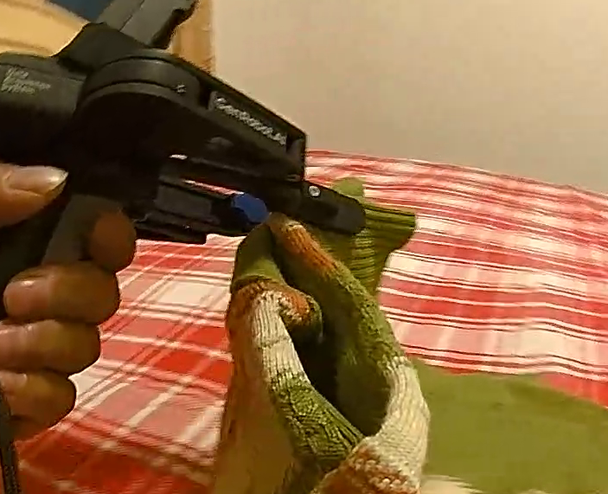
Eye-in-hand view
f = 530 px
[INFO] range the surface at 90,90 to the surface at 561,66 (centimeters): 208
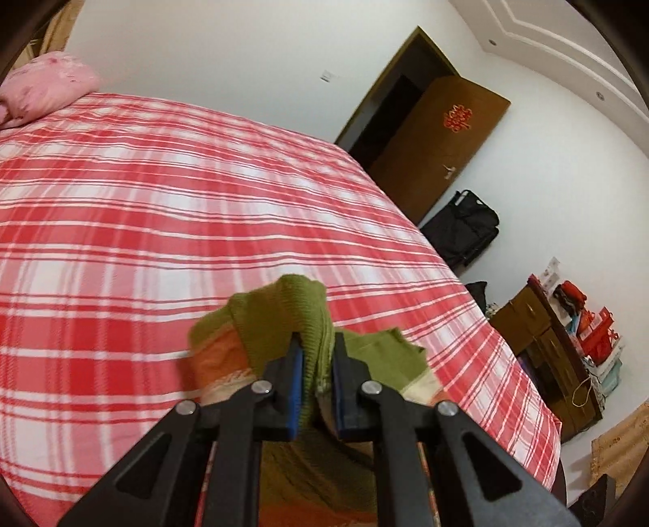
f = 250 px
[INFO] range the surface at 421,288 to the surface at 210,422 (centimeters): 57
